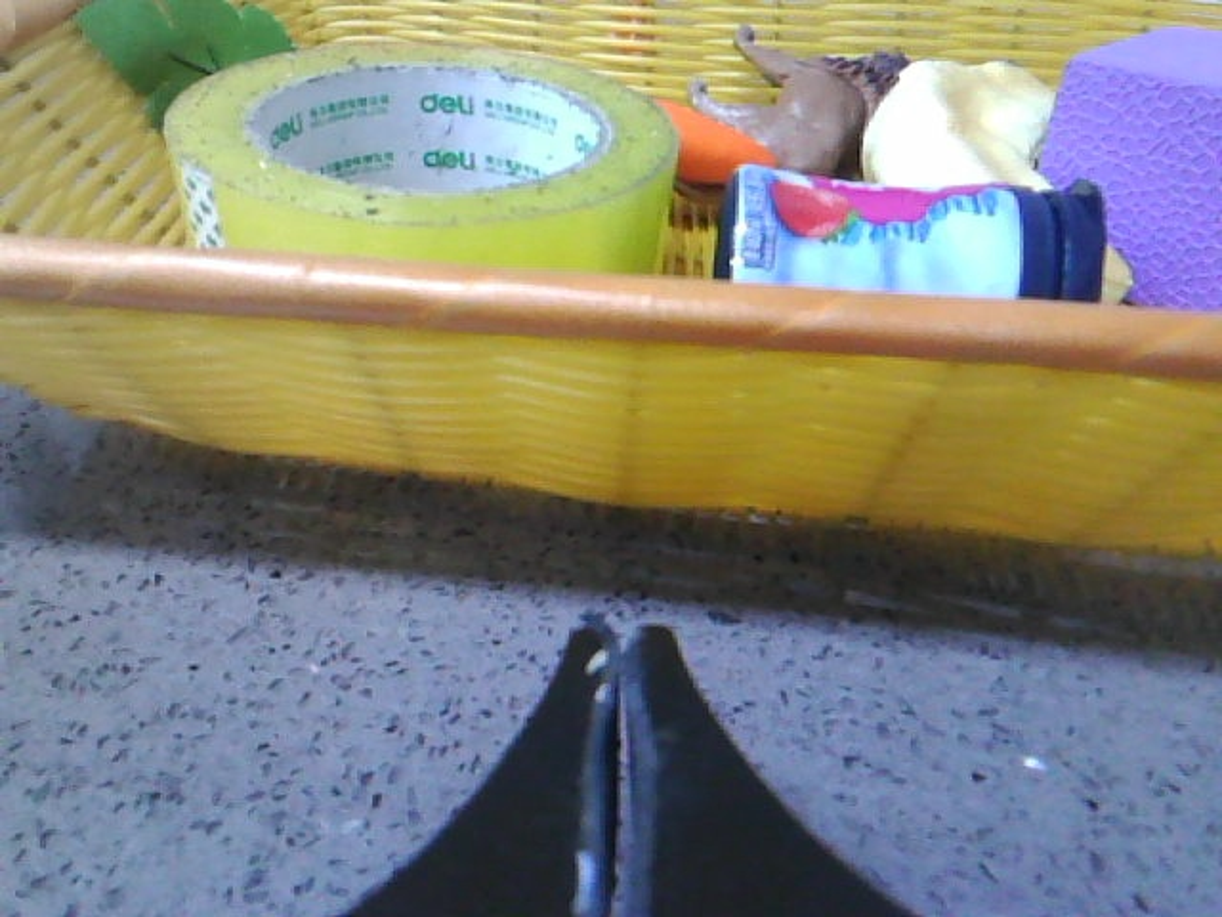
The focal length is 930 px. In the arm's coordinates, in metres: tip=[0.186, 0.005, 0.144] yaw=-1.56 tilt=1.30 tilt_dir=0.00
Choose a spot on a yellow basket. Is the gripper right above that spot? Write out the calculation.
Yellow basket: pixel (631, 413)
Spot straight below the gripper: (616, 859)
Error right in the picture ≈ 0.002 m
Error up in the picture ≈ 0.048 m
Picture right, in the arm's axes = (cos(yaw), sin(yaw)) = (cos(-1.56), sin(-1.56)) = (0.011, -1.000)
Picture up, in the arm's axes = (-sin(yaw), cos(yaw)) = (1.000, 0.011)
Move = error right × picture right + error up × picture up = 0.002 × (0.011, -1.000) + 0.048 × (1.000, 0.011) = (0.048, -0.001) m
Goal = tip + move = (0.186, 0.005) + (0.048, -0.001) = (0.234, 0.004) m
Distance to move = √(0.048² + (-0.001)²) = 0.048 m
Lined up (within 0.02 m)? 0.048 ≥ 0.02, so no
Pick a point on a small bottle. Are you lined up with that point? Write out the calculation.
Small bottle: pixel (917, 234)
Spot straight below the gripper: (616, 859)
Error right in the picture ≈ 0.064 m
Error up in the picture ≈ 0.109 m
Picture right, in the arm's axes = (cos(yaw), sin(yaw)) = (cos(-1.56), sin(-1.56)) = (0.011, -1.000)
Picture up, in the arm's axes = (-sin(yaw), cos(yaw)) = (1.000, 0.011)
Move = error right × picture right + error up × picture up = 0.064 × (0.011, -1.000) + 0.109 × (1.000, 0.011) = (0.110, -0.063) m
Goal = tip + move = (0.186, 0.005) + (0.110, -0.063) = (0.296, -0.058) m
Distance to move = √(0.110² + (-0.063)²) = 0.127 m
Lined up (within 0.02 m)? 0.127 ≥ 0.02, so no
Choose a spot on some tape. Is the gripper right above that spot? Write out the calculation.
Tape: pixel (421, 163)
Spot straight below the gripper: (616, 859)
Error right in the picture ≈ -0.052 m
Error up in the picture ≈ 0.177 m
Picture right, in the arm's axes = (cos(yaw), sin(yaw)) = (cos(-1.56), sin(-1.56)) = (0.011, -1.000)
Picture up, in the arm's axes = (-sin(yaw), cos(yaw)) = (1.000, 0.011)
Move = error right × picture right + error up × picture up = -0.052 × (0.011, -1.000) + 0.177 × (1.000, 0.011) = (0.176, 0.054) m
Goal = tip + move = (0.186, 0.005) + (0.176, 0.054) = (0.362, 0.059) m
Distance to move = √(0.176² + 0.054²) = 0.184 m
Lined up (within 0.02 m)? 0.184 ≥ 0.02, so no
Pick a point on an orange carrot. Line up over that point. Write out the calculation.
Orange carrot: pixel (718, 140)
Spot straight below the gripper: (616, 859)
Error right in the picture ≈ 0.033 m
Error up in the picture ≈ 0.207 m
Picture right, in the arm's axes = (cos(yaw), sin(yaw)) = (cos(-1.56), sin(-1.56)) = (0.011, -1.000)
Picture up, in the arm's axes = (-sin(yaw), cos(yaw)) = (1.000, 0.011)
Move = error right × picture right + error up × picture up = 0.033 × (0.011, -1.000) + 0.207 × (1.000, 0.011) = (0.207, -0.031) m
Goal = tip + move = (0.186, 0.005) + (0.207, -0.031) = (0.393, -0.026) m
Distance to move = √(0.207² + (-0.031)²) = 0.209 m
Lined up to begin with (within 0.02 m)? 0.209 ≥ 0.02, so no
